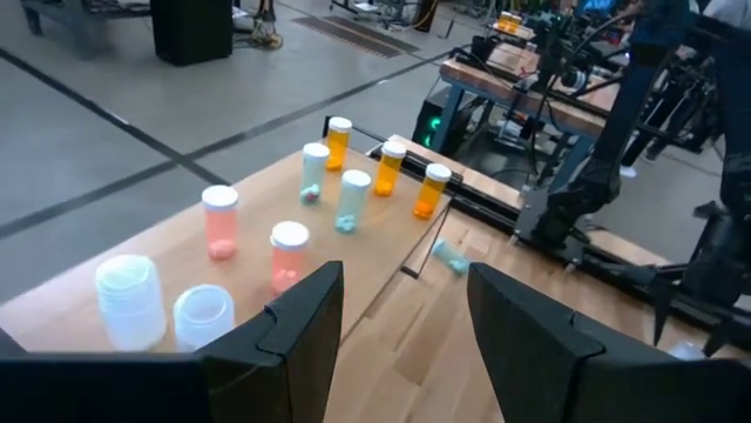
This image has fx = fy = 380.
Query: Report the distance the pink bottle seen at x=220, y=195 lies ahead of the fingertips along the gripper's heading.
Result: 18.1 cm
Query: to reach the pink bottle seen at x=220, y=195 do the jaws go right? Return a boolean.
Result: false
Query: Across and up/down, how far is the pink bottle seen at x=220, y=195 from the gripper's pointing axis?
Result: 13.2 cm left / 3.0 cm down
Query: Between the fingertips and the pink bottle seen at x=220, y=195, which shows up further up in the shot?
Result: the pink bottle seen at x=220, y=195
